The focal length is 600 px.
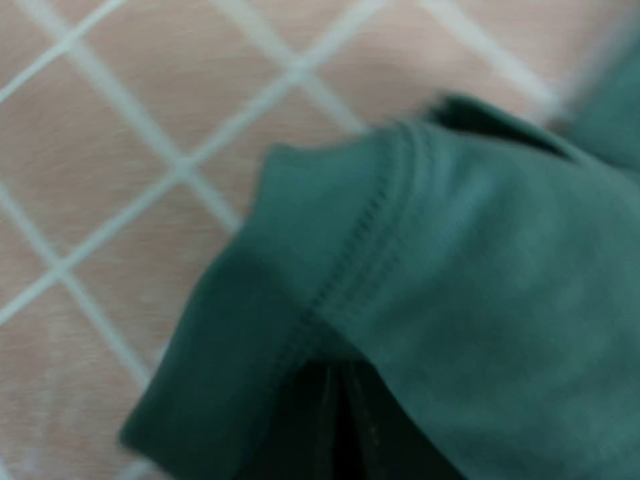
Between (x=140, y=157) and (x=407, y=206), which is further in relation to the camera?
(x=140, y=157)

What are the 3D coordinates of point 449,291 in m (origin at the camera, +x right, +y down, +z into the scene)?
(0.026, 0.010, 0.122)

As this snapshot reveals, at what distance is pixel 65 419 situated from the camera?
0.141 meters

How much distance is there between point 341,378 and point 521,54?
94 millimetres

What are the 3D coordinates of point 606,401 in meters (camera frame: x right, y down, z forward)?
(0.056, 0.032, 0.119)

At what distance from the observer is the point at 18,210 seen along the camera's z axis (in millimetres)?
155

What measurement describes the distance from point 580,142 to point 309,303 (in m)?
0.073

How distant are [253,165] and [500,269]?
0.065m

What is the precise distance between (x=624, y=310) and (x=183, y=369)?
3.56 inches

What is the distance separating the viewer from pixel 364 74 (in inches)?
6.00

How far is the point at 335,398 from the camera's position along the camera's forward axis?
0.099 m

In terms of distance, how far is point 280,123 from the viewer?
152 mm

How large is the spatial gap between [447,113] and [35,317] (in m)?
0.111

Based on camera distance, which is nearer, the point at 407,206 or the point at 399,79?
the point at 407,206

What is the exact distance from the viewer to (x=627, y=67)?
142 mm

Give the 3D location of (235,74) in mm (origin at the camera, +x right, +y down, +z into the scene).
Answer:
(-22, -43, 156)

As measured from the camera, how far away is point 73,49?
6.41 inches

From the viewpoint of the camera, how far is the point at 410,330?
124 mm

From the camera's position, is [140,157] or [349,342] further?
[140,157]

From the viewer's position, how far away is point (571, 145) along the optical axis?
0.459 feet

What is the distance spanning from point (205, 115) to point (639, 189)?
0.338ft
